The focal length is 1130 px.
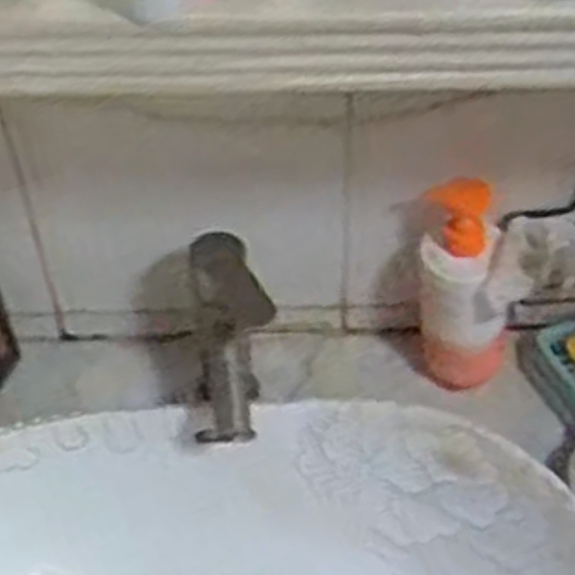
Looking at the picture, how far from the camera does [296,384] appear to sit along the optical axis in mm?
1012

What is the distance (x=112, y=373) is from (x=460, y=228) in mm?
366

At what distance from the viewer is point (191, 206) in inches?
39.26

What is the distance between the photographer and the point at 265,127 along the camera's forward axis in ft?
3.034

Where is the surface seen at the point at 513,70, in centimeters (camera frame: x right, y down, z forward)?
(15.1, -14.4, 75.6)

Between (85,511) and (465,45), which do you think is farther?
(85,511)

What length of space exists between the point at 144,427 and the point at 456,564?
0.906 feet

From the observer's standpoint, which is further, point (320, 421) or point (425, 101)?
point (320, 421)

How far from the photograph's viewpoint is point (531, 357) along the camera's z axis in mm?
992

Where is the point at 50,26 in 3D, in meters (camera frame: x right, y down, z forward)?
(-0.125, -0.137, 0.611)

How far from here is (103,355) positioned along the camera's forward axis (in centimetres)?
107.5

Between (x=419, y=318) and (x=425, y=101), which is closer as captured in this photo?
(x=425, y=101)

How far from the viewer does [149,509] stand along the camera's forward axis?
3.046 feet

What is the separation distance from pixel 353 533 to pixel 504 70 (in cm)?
40.1

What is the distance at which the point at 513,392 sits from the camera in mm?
995

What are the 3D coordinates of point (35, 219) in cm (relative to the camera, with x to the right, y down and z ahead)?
(-20.6, -5.5, 94.3)

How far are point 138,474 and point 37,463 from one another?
8.0 cm

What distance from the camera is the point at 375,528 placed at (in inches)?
36.58

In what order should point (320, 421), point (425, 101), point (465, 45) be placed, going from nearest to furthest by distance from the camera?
point (465, 45) → point (425, 101) → point (320, 421)

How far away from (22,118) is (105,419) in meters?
0.241

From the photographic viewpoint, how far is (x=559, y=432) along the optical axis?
3.188 ft

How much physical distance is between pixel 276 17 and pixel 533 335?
1.561 ft

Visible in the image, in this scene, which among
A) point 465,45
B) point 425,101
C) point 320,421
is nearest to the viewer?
point 465,45
